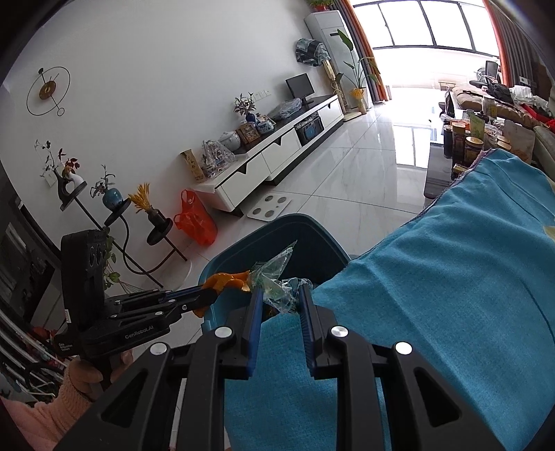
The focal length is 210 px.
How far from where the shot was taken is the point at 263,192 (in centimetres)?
184.7

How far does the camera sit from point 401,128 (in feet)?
6.128

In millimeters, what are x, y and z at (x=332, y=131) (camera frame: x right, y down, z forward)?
(640, -1305, 2270)

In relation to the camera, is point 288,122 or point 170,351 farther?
point 288,122

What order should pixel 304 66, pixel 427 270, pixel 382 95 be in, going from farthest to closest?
pixel 382 95
pixel 304 66
pixel 427 270

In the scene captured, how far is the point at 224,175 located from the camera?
152.8 cm

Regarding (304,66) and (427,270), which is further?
(304,66)

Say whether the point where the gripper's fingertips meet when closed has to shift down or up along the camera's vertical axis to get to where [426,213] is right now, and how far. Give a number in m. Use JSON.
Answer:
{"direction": "up", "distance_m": 0.063}

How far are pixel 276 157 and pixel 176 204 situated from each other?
37.28 inches

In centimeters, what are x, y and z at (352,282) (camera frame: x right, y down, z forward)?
(5.6, 3.3, 15.5)

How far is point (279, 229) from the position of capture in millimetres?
334

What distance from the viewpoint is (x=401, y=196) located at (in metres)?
1.197

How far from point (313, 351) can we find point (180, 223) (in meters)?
1.624

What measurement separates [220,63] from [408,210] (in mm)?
2031

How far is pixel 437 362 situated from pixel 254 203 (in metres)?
1.755

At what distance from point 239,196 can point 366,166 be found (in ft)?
3.482

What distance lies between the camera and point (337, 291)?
0.156m

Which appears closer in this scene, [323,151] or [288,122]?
[288,122]

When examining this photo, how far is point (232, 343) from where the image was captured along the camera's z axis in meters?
0.073

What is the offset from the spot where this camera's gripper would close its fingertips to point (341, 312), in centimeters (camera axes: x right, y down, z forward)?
(4.3, 1.5, 1.4)

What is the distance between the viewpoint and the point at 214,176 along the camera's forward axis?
158.1 centimetres

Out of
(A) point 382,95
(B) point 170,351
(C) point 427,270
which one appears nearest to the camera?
(B) point 170,351

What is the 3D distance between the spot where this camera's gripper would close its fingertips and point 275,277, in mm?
18

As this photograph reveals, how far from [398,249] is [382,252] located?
14mm

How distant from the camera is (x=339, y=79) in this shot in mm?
2272

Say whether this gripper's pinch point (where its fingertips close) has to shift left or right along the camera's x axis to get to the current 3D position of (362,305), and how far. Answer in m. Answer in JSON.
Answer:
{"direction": "right", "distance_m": 0.059}

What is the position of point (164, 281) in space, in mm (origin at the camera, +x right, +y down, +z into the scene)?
(-941, 340, 1543)
